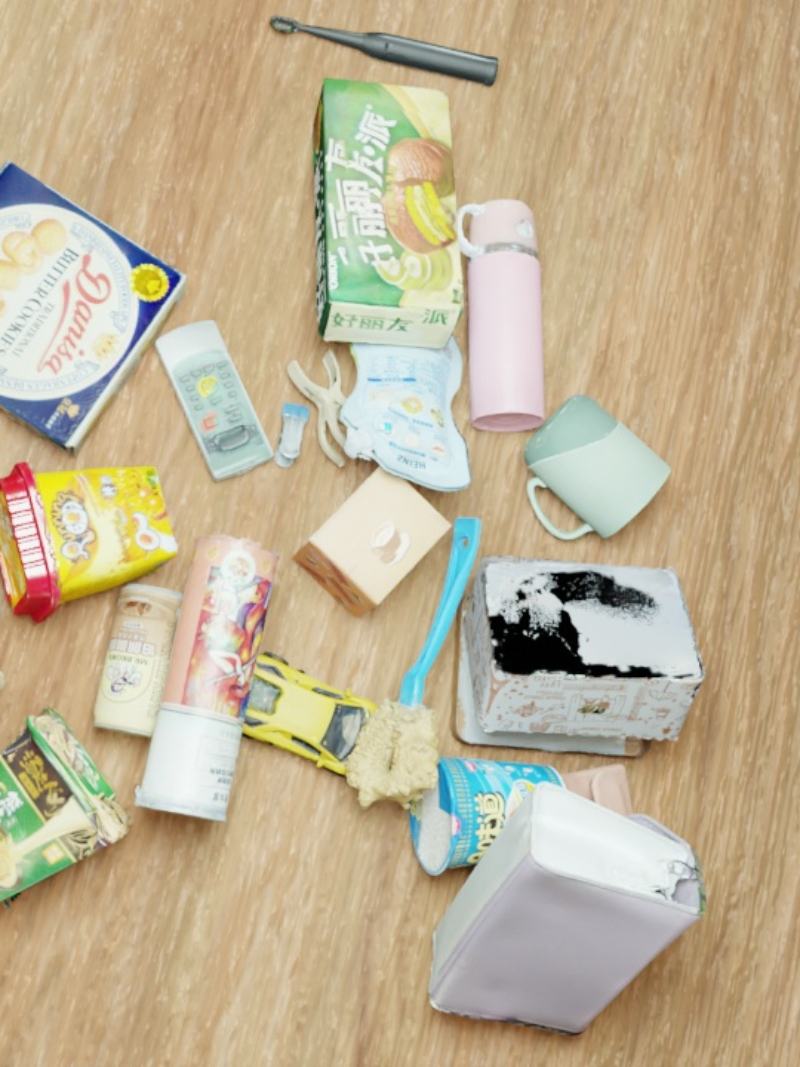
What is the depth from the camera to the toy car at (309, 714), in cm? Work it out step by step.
Opposite edges: (249, 689), (357, 737)
Real span across the view: about 9.7 cm
Span in the image = sqrt((357 - 249)^2 + (737 - 689)^2) = 118 px
Focal length: about 1360 px
Depth = focal length * real span / span in the image = 1360 * 9.7 / 118 = 111.8 cm
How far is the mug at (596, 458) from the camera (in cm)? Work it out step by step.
Opposite edges: (535, 431), (631, 520)
Real span across the view: about 11.4 cm
Span in the image = sqrt((631 - 535)^2 + (520 - 431)^2) = 131 px
Depth = focal length * real span / span in the image = 1360 * 11.4 / 131 = 118.4 cm
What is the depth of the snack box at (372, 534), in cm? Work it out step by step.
Opposite edges: (419, 490), (325, 589)
Real span across the view: about 11.3 cm
Span in the image = sqrt((419 - 325)^2 + (589 - 490)^2) = 137 px
Depth = focal length * real span / span in the image = 1360 * 11.3 / 137 = 112.2 cm
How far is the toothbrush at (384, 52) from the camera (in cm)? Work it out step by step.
Opposite edges: (269, 20), (497, 73)
Real span across the view: about 21.5 cm
Span in the image = sqrt((497 - 269)^2 + (73 - 20)^2) = 234 px
Depth = focal length * real span / span in the image = 1360 * 21.5 / 234 = 125.0 cm
